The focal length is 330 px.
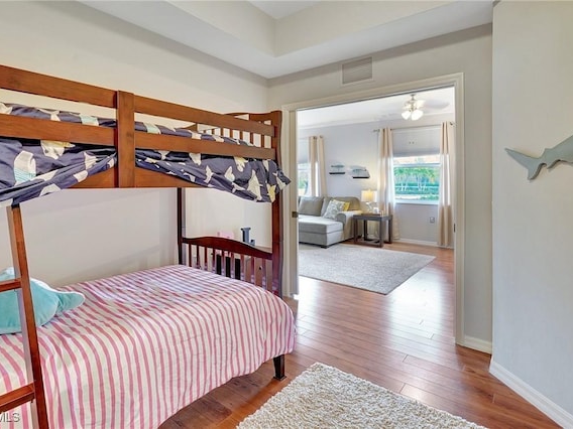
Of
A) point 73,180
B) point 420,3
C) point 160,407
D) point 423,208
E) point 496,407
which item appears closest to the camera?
point 73,180

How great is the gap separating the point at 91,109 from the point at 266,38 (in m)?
1.61

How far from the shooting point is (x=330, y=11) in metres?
2.65

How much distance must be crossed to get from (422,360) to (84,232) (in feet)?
8.41

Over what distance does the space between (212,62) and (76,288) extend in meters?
2.26

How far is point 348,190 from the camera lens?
24.2 feet

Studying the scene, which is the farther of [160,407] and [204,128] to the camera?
[204,128]

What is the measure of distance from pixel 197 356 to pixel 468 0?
107 inches

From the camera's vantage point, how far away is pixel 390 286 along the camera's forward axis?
158 inches

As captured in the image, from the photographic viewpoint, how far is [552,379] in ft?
6.00

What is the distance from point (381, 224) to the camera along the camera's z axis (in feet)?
20.7

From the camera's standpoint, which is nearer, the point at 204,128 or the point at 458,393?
the point at 458,393

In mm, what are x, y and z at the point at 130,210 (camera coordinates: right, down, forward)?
(-1217, -28, 2483)

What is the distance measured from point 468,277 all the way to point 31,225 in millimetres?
3097

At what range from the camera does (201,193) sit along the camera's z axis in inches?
119

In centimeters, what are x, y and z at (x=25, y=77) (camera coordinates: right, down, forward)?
(-92, -49, 111)

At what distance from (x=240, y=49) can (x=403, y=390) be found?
289 cm

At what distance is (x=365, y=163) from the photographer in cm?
709

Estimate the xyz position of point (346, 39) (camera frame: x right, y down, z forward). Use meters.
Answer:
(0.48, -1.42, 2.67)

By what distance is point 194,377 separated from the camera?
160cm

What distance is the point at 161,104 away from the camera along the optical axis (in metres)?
1.53

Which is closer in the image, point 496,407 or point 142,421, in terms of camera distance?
point 142,421

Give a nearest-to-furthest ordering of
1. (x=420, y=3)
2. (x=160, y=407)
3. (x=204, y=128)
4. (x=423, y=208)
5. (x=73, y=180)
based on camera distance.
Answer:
(x=73, y=180) < (x=160, y=407) < (x=420, y=3) < (x=204, y=128) < (x=423, y=208)
